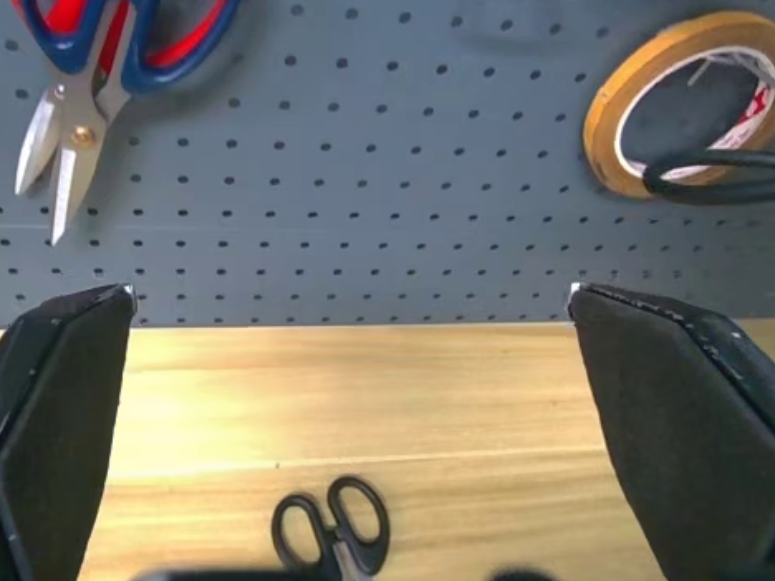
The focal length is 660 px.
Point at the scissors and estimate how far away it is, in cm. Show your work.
Position in the image: (351, 560)
Edges: (287, 496), (383, 563)
Size in pixels = √((383 - 287)² + (563 - 496)²) = 117 px
Actual size ≈ 6.2 cm
Distance from the camera = focal length × actual size / size in pixels = 660 × 6.2 / 117 = 35.0 cm
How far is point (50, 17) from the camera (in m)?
0.256
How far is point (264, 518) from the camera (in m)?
0.356
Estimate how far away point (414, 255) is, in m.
0.397
